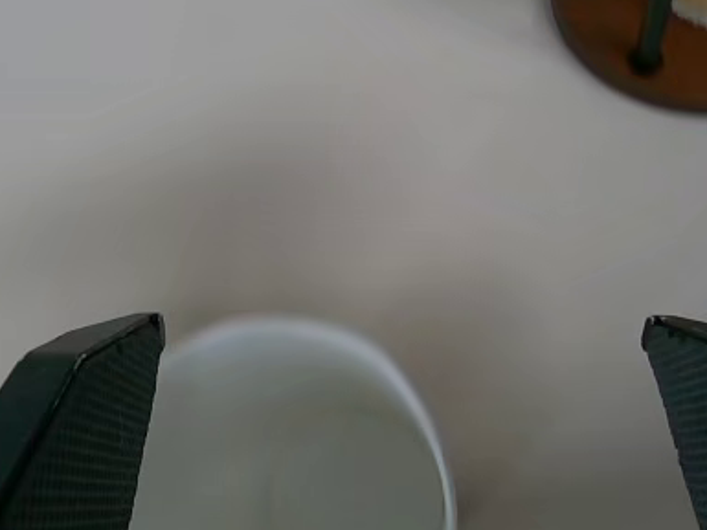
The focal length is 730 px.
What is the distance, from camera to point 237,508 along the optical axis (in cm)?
18.5

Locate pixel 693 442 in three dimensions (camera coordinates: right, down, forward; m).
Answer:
(0.043, 0.023, 0.093)

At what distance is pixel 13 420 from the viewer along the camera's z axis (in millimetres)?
65

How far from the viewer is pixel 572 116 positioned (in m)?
0.22

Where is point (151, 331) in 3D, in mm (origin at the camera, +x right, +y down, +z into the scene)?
(-28, 9, 98)

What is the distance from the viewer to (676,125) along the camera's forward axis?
21.6cm

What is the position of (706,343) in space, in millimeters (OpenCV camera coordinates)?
(43, 10, 89)

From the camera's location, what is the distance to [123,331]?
9.0 centimetres

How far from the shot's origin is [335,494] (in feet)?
0.64

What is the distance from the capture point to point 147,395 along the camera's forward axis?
9.5 centimetres

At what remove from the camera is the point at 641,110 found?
0.720 ft

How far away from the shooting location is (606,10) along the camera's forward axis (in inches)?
8.84
